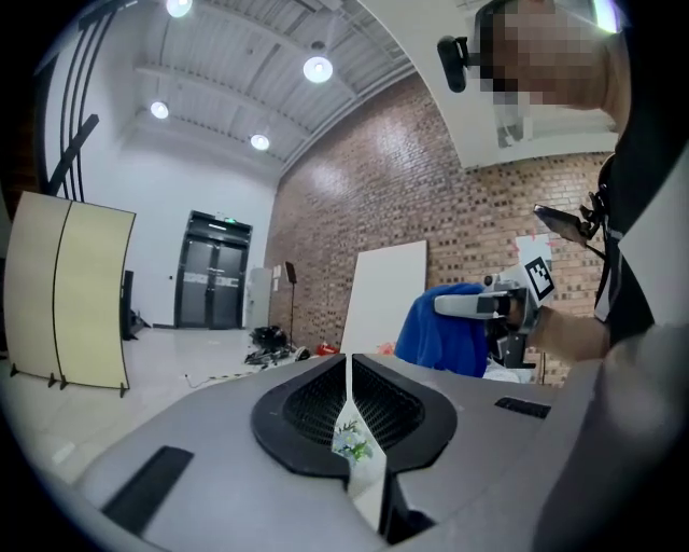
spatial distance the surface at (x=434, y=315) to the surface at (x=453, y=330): 3.0 cm
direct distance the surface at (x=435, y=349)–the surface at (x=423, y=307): 5.4 cm
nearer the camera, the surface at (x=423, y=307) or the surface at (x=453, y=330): The surface at (x=453, y=330)
